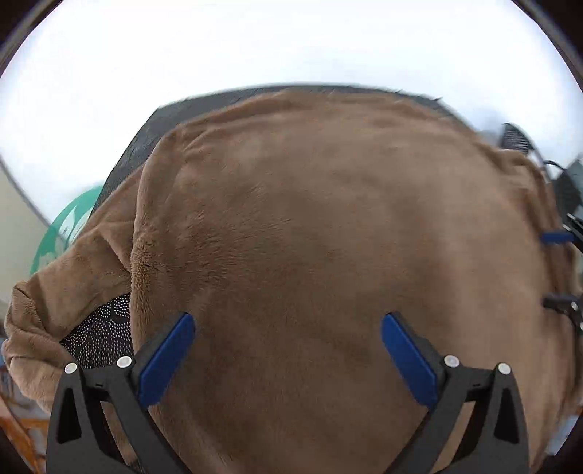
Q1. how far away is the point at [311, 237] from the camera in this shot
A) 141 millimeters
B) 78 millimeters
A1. A

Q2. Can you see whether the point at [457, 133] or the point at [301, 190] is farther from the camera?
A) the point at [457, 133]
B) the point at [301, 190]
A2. A

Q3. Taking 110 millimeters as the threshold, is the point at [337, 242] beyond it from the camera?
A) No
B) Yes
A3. B

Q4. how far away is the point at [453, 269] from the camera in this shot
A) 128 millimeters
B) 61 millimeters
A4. A

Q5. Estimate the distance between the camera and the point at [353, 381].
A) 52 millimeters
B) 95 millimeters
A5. B

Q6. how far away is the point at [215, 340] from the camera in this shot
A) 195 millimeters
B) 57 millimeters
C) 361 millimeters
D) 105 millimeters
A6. D

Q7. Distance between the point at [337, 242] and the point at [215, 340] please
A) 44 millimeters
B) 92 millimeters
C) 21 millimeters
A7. B

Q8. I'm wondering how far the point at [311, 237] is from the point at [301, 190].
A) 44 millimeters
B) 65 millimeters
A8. A

